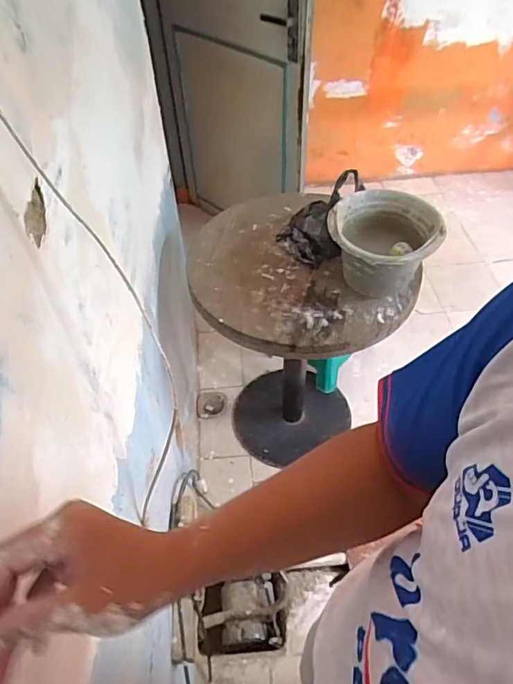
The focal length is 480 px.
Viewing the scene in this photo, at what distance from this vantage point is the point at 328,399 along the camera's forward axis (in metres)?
1.877

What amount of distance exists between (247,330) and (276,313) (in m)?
0.092

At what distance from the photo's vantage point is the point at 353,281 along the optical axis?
1.140m

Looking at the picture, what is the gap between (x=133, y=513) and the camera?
31.66 inches

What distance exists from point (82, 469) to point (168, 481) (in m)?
0.588

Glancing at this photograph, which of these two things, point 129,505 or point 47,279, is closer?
point 47,279

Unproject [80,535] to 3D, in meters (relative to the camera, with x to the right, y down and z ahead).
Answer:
(-0.112, 0.123, 0.308)

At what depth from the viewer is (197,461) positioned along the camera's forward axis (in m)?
1.672

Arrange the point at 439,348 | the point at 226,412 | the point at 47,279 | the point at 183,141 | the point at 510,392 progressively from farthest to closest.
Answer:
the point at 183,141 → the point at 226,412 → the point at 47,279 → the point at 439,348 → the point at 510,392

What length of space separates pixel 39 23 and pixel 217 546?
1.918ft

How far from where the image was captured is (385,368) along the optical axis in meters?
2.034

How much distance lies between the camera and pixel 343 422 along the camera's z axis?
1819 millimetres

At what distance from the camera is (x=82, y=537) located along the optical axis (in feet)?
1.012

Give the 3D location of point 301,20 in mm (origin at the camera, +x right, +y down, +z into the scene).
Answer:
(160, -1147, 1730)

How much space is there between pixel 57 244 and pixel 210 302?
1.990ft

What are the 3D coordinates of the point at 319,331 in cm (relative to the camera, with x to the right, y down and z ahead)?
(14.2, -2.4, 108.6)

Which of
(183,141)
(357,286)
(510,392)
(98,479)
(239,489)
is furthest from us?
(183,141)

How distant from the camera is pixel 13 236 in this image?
1.483ft

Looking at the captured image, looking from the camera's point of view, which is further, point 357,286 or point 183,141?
point 183,141

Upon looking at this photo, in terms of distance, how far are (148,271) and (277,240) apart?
37.6cm

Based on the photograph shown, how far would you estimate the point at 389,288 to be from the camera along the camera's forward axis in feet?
3.607

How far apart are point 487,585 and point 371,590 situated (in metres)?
0.178

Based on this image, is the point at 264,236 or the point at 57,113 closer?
the point at 57,113
